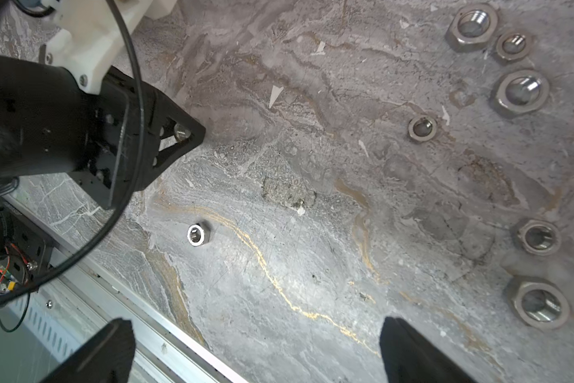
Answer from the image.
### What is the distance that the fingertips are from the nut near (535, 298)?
0.179 metres.

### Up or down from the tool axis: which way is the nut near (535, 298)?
Down.

